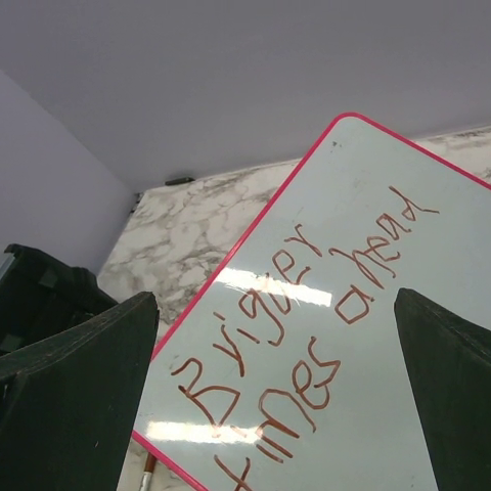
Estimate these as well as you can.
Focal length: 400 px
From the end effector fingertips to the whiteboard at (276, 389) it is 24.8 centimeters.
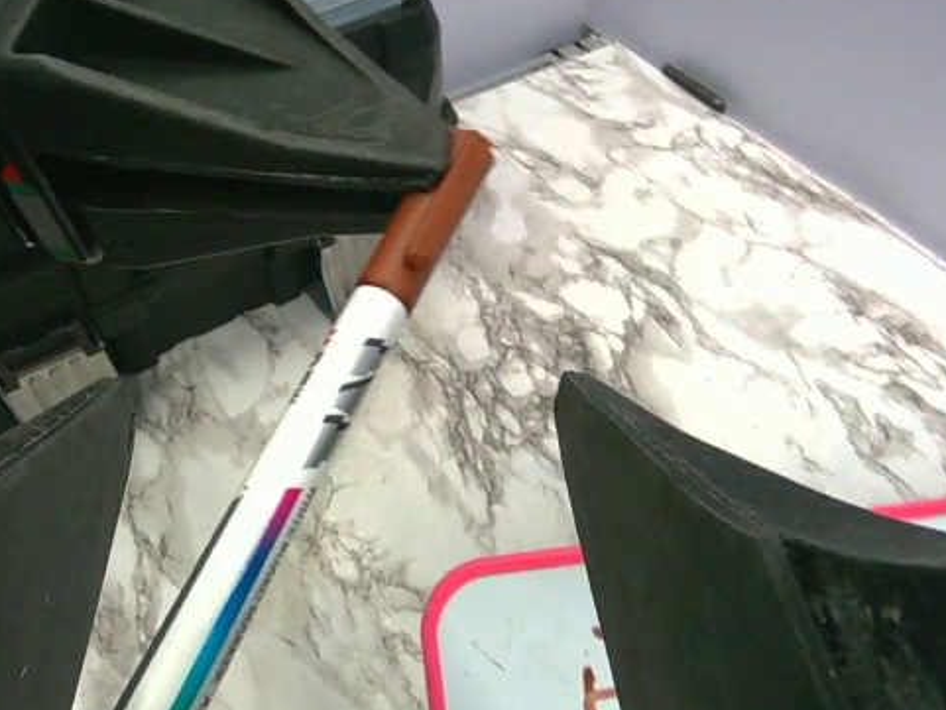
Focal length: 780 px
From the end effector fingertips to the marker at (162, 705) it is 6.4 centimeters.
